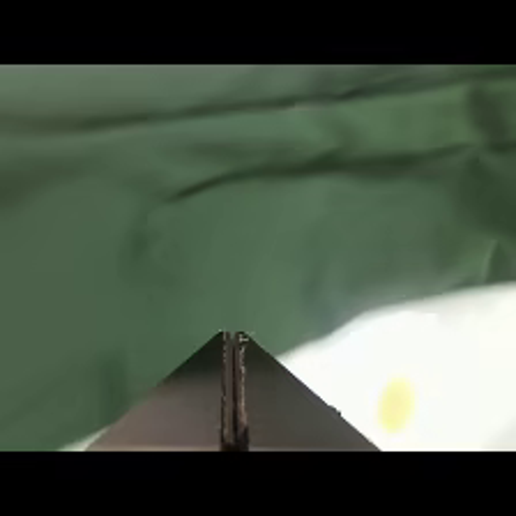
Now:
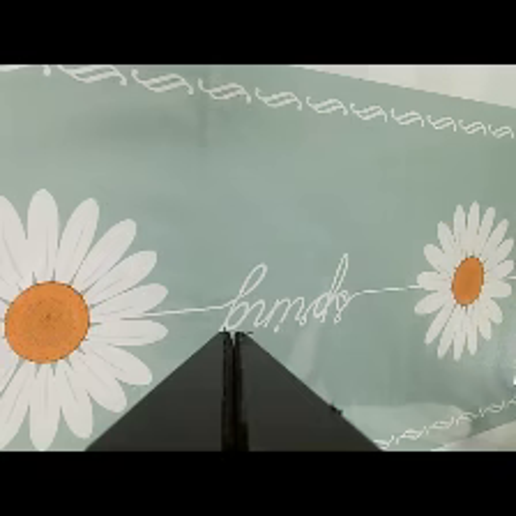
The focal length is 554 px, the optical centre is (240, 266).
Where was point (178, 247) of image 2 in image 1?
out of view
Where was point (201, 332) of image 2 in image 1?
out of view
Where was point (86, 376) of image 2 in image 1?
out of view
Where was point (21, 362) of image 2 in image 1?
out of view
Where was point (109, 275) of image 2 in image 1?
out of view
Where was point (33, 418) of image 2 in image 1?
out of view
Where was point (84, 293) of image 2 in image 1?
out of view
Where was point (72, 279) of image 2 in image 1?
out of view
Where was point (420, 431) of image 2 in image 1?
out of view
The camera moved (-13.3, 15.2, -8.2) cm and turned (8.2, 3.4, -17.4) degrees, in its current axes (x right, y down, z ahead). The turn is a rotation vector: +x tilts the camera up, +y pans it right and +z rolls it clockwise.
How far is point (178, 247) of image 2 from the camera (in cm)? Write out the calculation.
Same point in image 1: out of view, so can't triangulate
Depth ~ 28.5 cm
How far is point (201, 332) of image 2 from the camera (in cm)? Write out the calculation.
Same point in image 1: out of view, so can't triangulate
Depth ~ 29.9 cm
